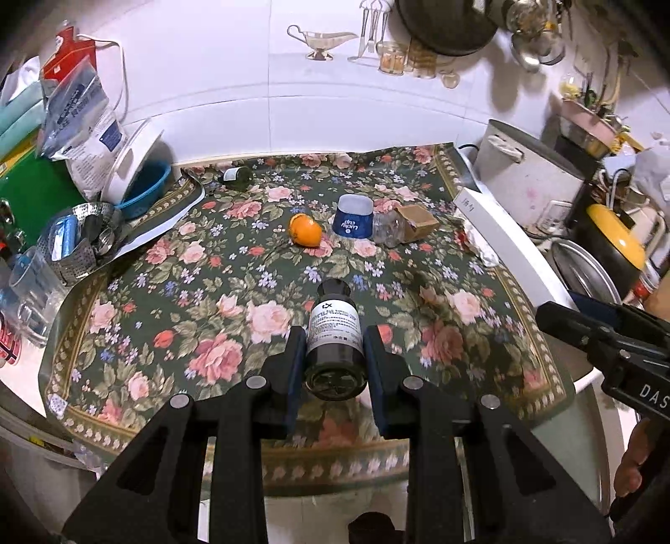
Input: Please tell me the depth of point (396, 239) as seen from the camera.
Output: Estimated at 379 mm.
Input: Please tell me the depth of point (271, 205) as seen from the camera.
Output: Estimated at 430 mm.
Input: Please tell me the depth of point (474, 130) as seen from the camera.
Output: Estimated at 485 mm.
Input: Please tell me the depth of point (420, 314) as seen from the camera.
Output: Estimated at 304 mm.
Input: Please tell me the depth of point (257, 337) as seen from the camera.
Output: Estimated at 266 mm.
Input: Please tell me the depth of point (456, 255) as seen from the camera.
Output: Estimated at 382 mm.
